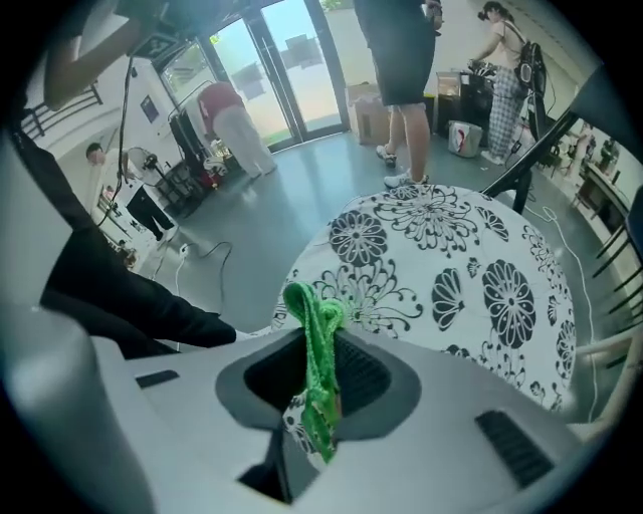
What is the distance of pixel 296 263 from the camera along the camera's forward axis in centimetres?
19.6

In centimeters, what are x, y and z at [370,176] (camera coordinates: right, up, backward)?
(37.1, 60.4, -104.5)

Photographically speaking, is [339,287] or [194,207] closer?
[339,287]

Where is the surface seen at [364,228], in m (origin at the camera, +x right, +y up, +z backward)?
(0.058, 0.037, -0.198)

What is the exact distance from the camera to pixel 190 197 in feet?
6.72

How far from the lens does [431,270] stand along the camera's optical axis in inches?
5.82

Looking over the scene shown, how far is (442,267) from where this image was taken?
14.5 centimetres

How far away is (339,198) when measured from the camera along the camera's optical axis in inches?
38.21

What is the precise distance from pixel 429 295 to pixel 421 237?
77 millimetres

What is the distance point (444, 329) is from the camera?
112 millimetres

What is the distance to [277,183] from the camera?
139.5 cm

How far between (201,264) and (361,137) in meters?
2.01

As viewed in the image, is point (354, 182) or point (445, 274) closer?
point (445, 274)

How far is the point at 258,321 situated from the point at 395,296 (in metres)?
0.63

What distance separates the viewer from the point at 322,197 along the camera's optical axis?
1032 mm

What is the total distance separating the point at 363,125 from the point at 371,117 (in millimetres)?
124

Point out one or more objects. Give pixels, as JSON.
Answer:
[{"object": "bunched green cloth", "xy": [313, 326]}]

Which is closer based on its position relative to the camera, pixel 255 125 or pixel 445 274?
pixel 445 274
